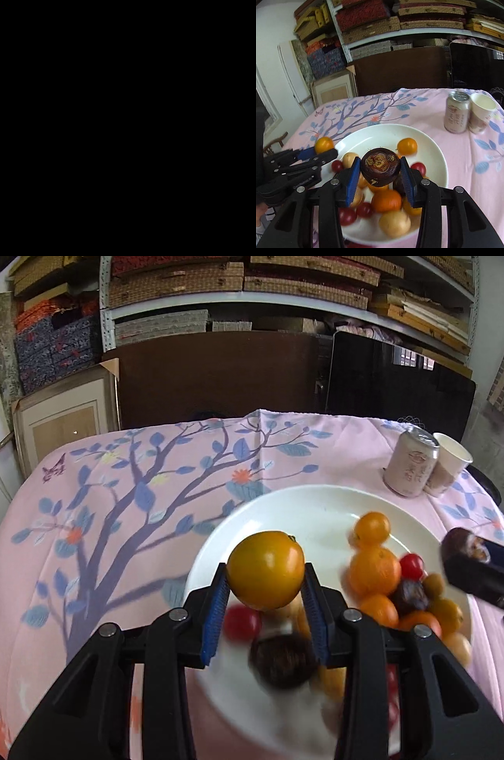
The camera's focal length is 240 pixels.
In the actual world, pixel (305, 368) is how far from the white plate at (307, 508)? Answer: About 859 mm.
Is the white plate at (307, 508) at less than 100 mm from the camera? Answer: no
Of the two, pixel (323, 328) and pixel (456, 581), which one is farther back? Answer: Pixel (323, 328), I'd say.
Determine the distance from pixel (334, 447) to the yellow-orange tomato at (265, 569). Answer: Roughly 325 mm in a straight line.
Where along the depth axis is the yellow-orange tomato at (265, 569), counting from the camera? Answer: Close to 96 mm.
what is distance of pixel (334, 447) to the camera Answer: Depth: 366 mm.
is pixel (221, 493) further away than 150 mm from cam Answer: yes
